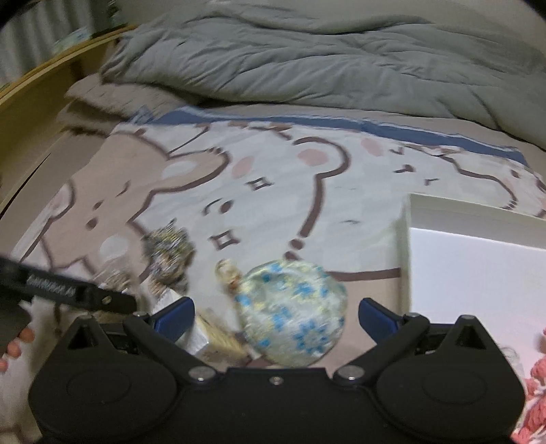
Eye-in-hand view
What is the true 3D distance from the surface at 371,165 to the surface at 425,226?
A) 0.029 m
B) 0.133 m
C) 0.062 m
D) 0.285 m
B
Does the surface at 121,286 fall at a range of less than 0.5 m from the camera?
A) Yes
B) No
A
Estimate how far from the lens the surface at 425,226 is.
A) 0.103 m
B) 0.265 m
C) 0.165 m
B
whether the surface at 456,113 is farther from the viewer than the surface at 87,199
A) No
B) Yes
B
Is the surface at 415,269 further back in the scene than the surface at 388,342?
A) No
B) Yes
B
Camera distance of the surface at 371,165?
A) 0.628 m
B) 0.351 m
B
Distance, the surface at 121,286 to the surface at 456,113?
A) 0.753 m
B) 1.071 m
A
